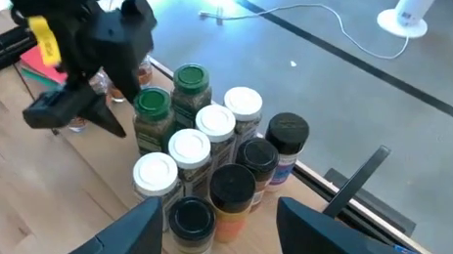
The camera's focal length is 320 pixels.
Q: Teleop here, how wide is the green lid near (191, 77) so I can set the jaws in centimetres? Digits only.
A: 4.3
